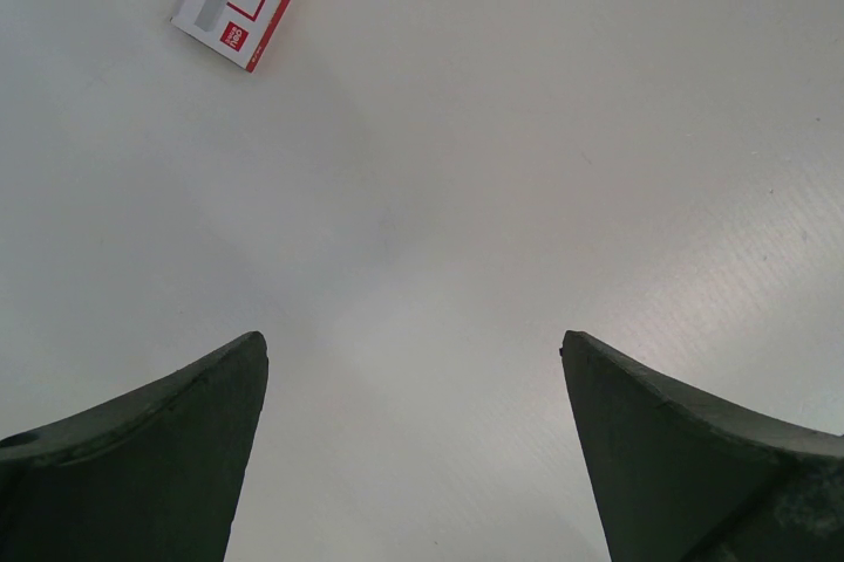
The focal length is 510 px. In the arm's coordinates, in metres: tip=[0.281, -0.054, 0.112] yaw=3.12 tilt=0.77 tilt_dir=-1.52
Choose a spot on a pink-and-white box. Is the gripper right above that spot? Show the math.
Pink-and-white box: pixel (232, 24)
Going straight down, the gripper lands at: (431, 296)
Gap right in the image ≈ -0.090 m
Gap up in the image ≈ 0.126 m
Image right, in the arm's axes = (cos(yaw), sin(yaw)) = (cos(3.12), sin(3.12)) = (-1.000, 0.022)
Image up, in the arm's axes = (-sin(yaw), cos(yaw)) = (-0.022, -1.000)
Move = gap right * image right + gap up * image up = -0.090 * (-1.000, 0.022) + 0.126 * (-0.022, -1.000) = (0.087, -0.128) m
Target = tip + move = (0.281, -0.054) + (0.087, -0.128) = (0.368, -0.182) m
Length of the move = sqrt(0.087^2 + (-0.128)^2) = 0.155 m
Lined up (within 0.02 m)? 0.155 >= 0.02, so no
